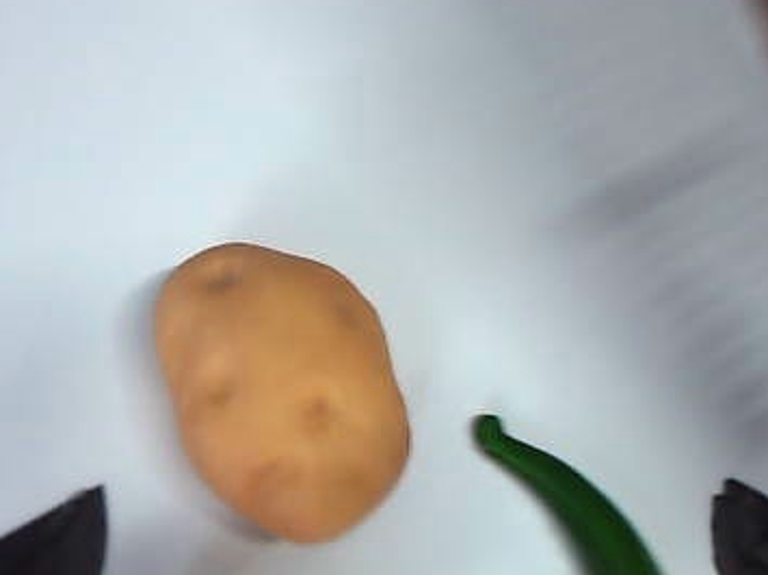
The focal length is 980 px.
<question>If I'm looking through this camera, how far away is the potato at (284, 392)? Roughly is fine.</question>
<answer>Close to 0.26m.</answer>
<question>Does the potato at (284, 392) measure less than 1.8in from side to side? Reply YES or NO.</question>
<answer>NO</answer>
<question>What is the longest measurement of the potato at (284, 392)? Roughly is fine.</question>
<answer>I'd say 0.09m.</answer>
